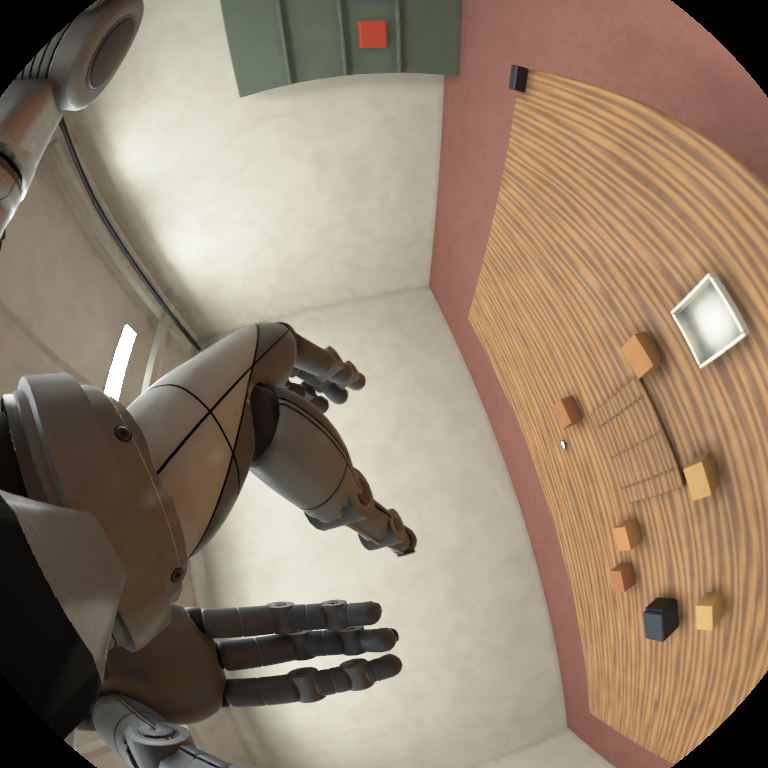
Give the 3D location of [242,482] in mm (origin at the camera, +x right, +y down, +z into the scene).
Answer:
(-37, 26, 66)

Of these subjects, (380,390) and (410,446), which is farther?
(380,390)

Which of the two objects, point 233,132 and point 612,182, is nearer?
point 612,182

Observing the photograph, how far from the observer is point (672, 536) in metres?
0.336

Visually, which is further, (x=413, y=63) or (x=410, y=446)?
(x=410, y=446)

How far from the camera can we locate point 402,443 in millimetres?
3142

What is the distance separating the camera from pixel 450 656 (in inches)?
77.04

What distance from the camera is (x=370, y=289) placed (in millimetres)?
4146

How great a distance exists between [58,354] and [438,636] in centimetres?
440.7

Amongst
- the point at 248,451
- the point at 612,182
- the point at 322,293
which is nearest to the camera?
the point at 248,451

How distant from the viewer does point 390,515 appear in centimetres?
12.8

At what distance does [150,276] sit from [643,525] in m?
4.706

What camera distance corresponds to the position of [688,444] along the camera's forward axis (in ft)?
1.054

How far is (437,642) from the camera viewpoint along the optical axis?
205.6 cm

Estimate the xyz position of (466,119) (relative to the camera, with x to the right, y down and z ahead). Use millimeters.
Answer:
(736, -2359, 1734)

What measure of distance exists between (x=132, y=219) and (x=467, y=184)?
3.679 metres

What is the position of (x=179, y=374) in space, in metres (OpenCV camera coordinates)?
(-0.055, -0.003, 0.065)

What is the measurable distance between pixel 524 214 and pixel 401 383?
9.436 feet

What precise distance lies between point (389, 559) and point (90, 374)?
3475 mm

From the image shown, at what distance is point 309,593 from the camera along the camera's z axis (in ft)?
7.740

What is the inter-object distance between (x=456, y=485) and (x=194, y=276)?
410.6 cm

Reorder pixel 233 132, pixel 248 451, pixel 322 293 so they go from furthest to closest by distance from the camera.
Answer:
pixel 322 293 → pixel 233 132 → pixel 248 451

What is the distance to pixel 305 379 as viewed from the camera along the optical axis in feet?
0.666
